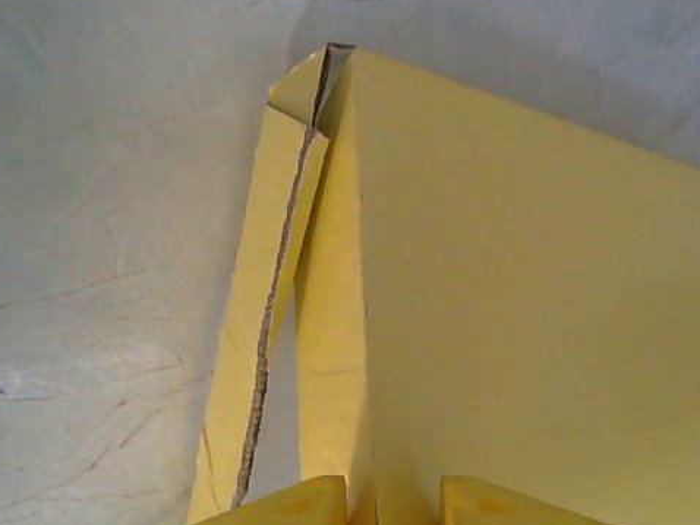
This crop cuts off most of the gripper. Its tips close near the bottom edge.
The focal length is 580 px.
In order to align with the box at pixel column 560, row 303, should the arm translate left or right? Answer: Right
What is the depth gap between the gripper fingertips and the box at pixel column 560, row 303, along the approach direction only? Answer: 1.6 inches
